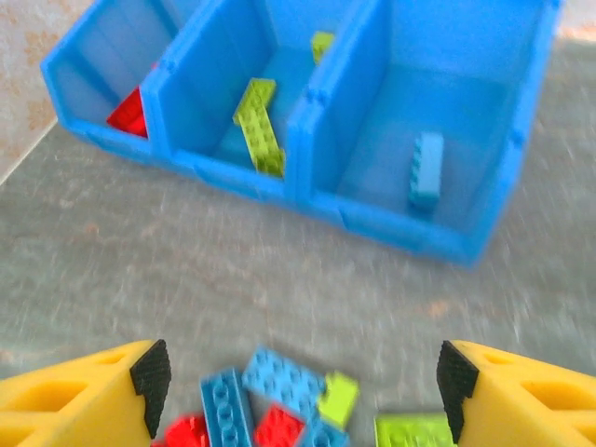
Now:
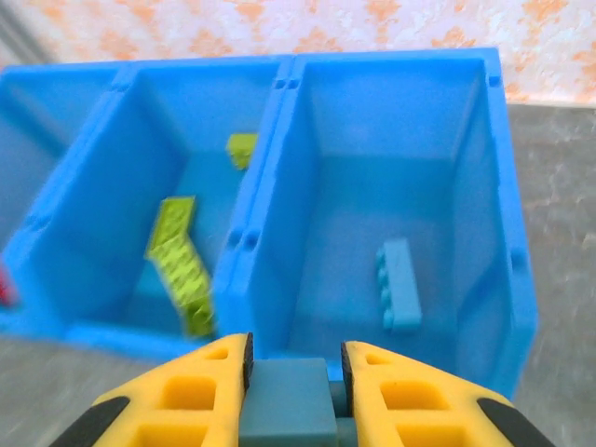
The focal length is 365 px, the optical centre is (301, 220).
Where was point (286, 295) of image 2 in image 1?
[337, 160]
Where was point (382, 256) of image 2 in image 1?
[419, 146]
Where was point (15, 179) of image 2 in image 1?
[139, 44]
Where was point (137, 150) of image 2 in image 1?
[239, 31]
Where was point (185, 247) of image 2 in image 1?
[263, 117]
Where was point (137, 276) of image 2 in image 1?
[222, 135]
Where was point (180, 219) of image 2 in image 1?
[262, 96]
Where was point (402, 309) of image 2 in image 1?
[425, 185]
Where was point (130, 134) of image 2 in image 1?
[237, 15]
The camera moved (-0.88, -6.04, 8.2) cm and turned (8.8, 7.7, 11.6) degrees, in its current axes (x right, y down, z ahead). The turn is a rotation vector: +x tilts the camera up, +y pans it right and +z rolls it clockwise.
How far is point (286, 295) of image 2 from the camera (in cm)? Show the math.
Match in image 1: (337, 160)
Lens distortion: small
With the camera's turn undone = (337, 160) rotated by (-8.8, -7.7, -11.6) degrees = (281, 215)
Disparity in y = 215 − 295 = -80 px
Pixels from centre = 215 − 220 = -5 px
Depth = (focal length × move down − pixels from centre × move ahead) ÷ disparity = (365 × (-6.04) − (-5) × 8.2) ÷ (-80) = (-2204.6 − (-41)) ÷ (-80) = -2163.6 ÷ (-80) = 27.0 cm
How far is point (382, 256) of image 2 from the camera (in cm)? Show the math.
Match in image 1: (419, 146)
Lens distortion: small
With the camera's turn undone = (419, 146) rotated by (-8.8, -7.7, -11.6) degrees = (354, 188)
Disparity in y = 188 − 256 = -68 px
Pixels from centre = 188 − 220 = -32 px
Depth = (focal length × move down − pixels from centre × move ahead) ÷ disparity = (365 × (-6.04) − (-32) × 8.2) ÷ (-68) = (-2204.6 − (-262.4)) ÷ (-68) = -1942.2 ÷ (-68) = 28.6 cm
